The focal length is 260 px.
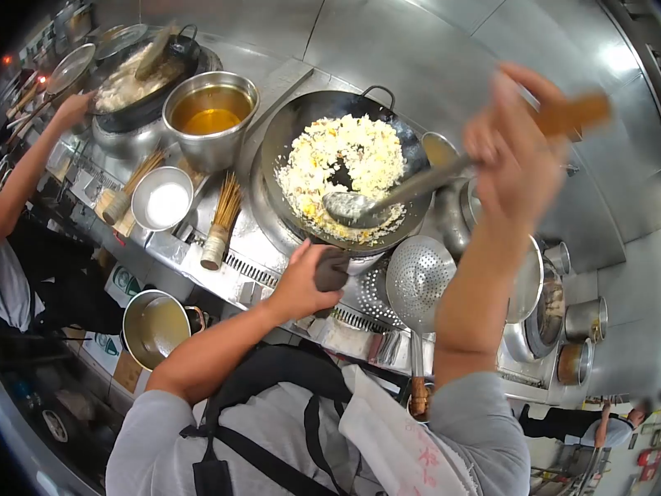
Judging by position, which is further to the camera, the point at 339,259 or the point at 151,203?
the point at 151,203

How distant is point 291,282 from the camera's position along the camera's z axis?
0.39 m

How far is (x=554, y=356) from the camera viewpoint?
2.897 feet

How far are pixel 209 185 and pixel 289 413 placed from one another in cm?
66.0

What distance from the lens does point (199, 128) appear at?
56.5cm

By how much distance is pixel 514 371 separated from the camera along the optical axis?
0.82 m

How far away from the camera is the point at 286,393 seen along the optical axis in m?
0.29

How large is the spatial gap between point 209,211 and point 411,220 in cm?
55.6

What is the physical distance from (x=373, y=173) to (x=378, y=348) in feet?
1.55

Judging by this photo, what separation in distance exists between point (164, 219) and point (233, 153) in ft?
0.86

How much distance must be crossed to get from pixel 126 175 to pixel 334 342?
82.5 cm

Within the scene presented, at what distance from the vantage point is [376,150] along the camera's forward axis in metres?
0.69

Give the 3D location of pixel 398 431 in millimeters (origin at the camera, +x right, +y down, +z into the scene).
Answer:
(58, 165, 179)

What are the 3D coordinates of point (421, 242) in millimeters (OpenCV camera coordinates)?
(270, -17, 724)

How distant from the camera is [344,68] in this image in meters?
0.92

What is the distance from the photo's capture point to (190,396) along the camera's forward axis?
28.9cm

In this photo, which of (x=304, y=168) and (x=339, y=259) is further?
(x=304, y=168)

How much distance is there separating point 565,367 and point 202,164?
188.1 centimetres

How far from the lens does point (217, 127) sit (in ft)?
1.90

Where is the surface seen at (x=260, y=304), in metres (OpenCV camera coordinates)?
(-0.111, 0.088, 0.383)
